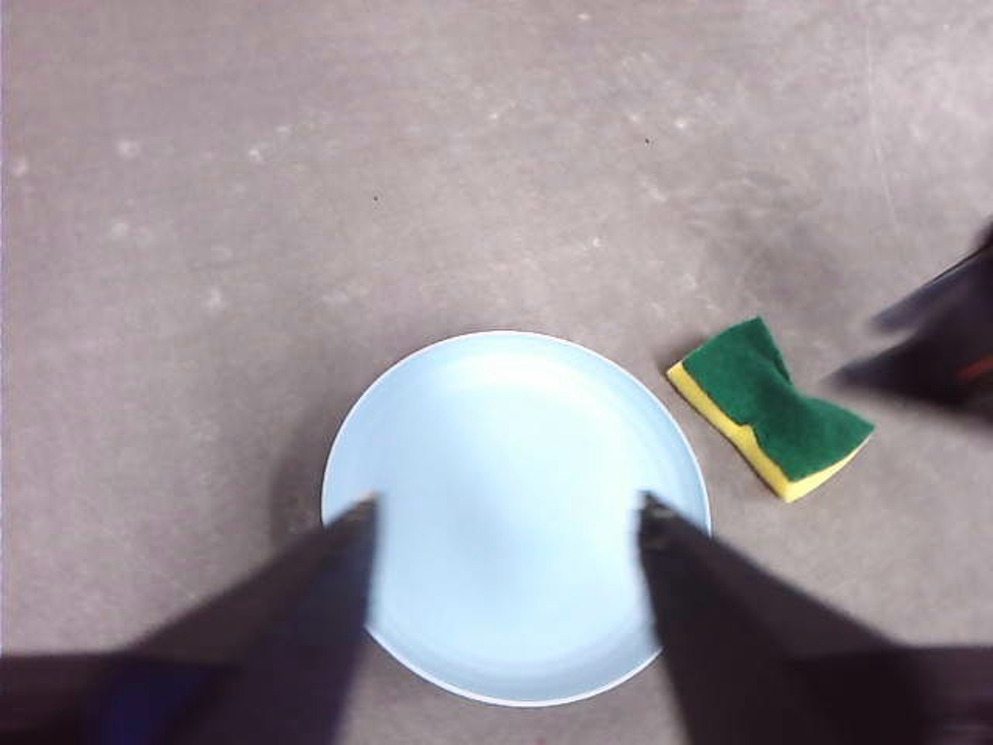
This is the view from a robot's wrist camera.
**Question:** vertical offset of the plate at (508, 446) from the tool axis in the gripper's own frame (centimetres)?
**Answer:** The TCP, moving up or down in the gripper's own frame to center on the plate at (508, 446), needs to go 10.7 centimetres down.

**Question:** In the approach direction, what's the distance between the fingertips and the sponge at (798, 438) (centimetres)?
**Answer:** 24.7 centimetres in the pointing direction.

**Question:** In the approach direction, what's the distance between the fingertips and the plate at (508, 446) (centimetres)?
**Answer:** 24.6 centimetres in the pointing direction.

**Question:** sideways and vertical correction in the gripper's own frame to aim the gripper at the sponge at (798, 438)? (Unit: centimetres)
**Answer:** Move 16.4 centimetres to the right and 10.2 centimetres down.

